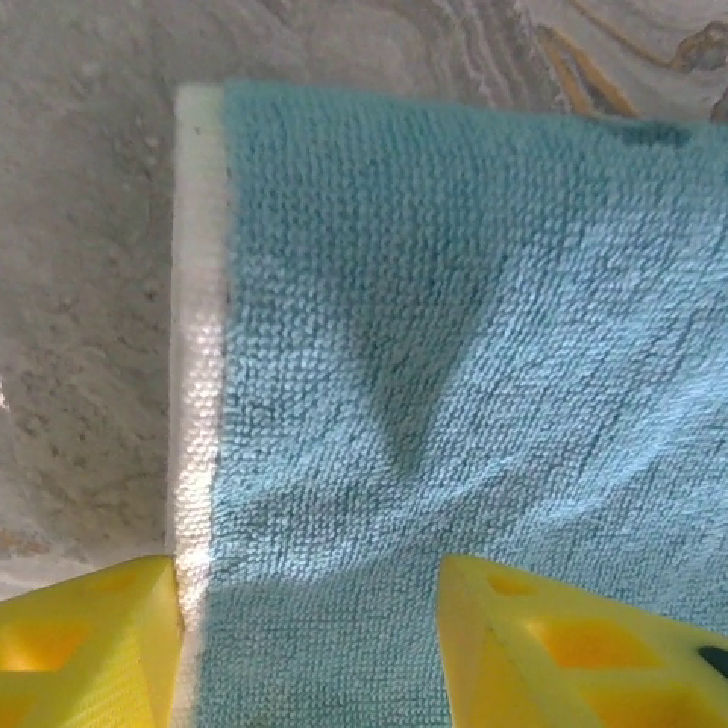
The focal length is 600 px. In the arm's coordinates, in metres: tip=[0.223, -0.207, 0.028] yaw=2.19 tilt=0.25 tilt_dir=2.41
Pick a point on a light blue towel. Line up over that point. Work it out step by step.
Light blue towel: at (504, 322)
Where the gripper would land: (301, 565)
Gap right in the picture ≈ 0.029 m
Gap up in the picture ≈ 0.041 m
Picture right, in the arm's axes = (cos(yaw), sin(yaw)) = (cos(2.19), sin(2.19)) = (-0.580, 0.814)
Picture up, in the arm's axes = (-sin(yaw), cos(yaw)) = (-0.814, -0.580)
Move = gap right × picture right + gap up × picture up = 0.029 × (-0.580, 0.814) + 0.041 × (-0.814, -0.580) = (-0.050, 0.000) m
Target = tip + move = (0.223, -0.207) + (-0.050, 0.000) = (0.173, -0.207) m
Length of the move = √((-0.050)² + 0.000²) = 0.050 m
Lined up before the move (within 0.02 m)? 0.050 ≥ 0.02, so no
